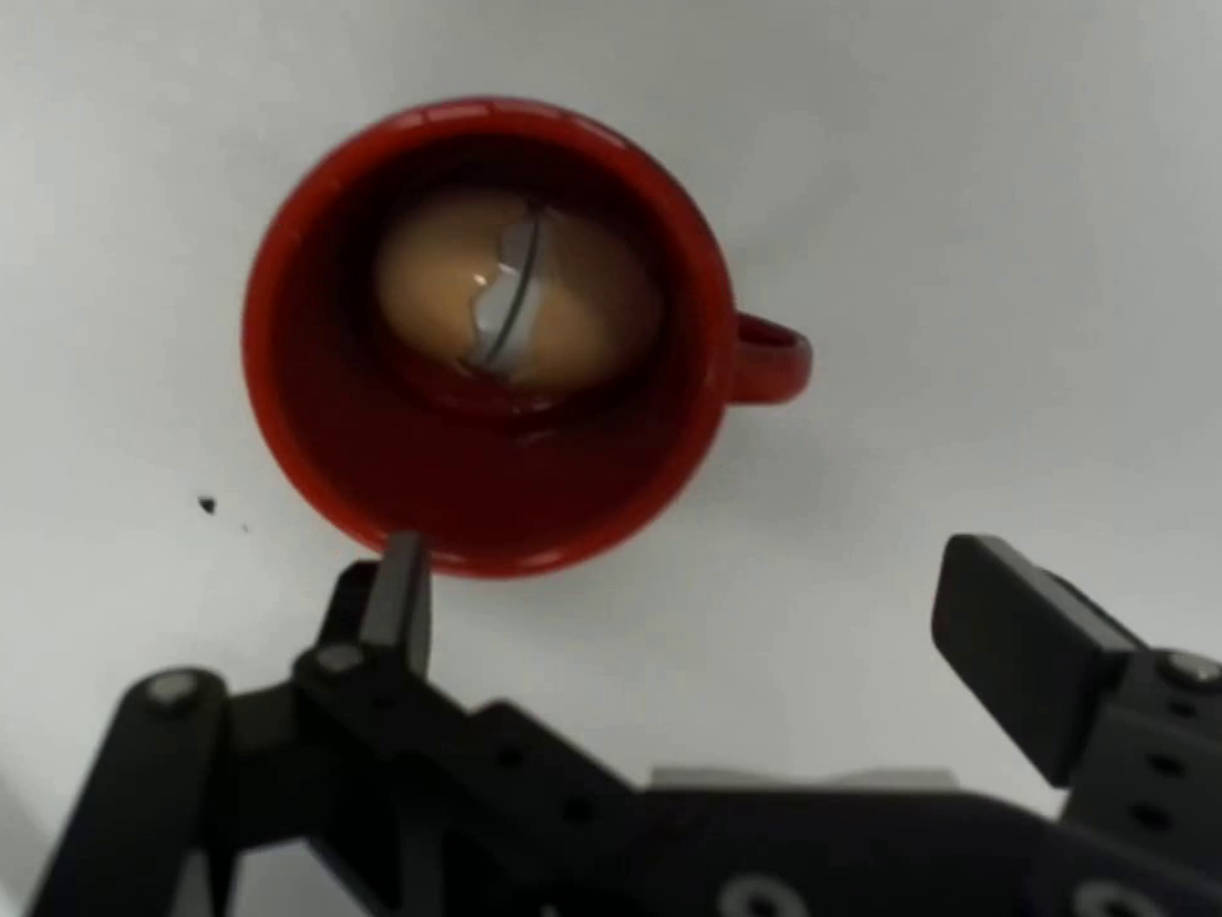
<question>Across the image, toward the handle, which way does the red cup need to go? Left or right? Format: JSON</question>
<answer>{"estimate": "right"}</answer>
<question>Keeping the white tray at x=1003, y=180 where it is, which way must the red cup be moved to reach it, right or left? Format: JSON</question>
<answer>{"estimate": "right"}</answer>
<question>Based on the image, is the red cup more than 200 mm across? Format: JSON</question>
<answer>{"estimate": false}</answer>
<question>Assuming the white tray at x=1003, y=180 stays put, should the handle be carried down or up in the picture to reach it? Format: JSON</question>
<answer>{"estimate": "up"}</answer>
<question>From the red cup, which vertical direction in the image leads to the white tray at x=1003, y=180? Say up or down. Format: JSON</question>
<answer>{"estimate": "up"}</answer>
